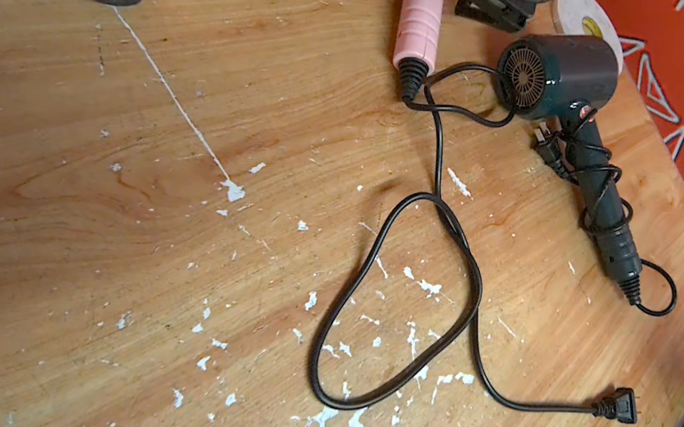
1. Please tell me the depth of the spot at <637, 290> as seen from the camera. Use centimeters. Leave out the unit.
42.4
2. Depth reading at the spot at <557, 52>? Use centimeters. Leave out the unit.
40.0
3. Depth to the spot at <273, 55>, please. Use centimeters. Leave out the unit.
36.1
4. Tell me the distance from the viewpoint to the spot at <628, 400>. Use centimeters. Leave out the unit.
38.4
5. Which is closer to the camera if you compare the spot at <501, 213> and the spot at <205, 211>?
spot at <205, 211>
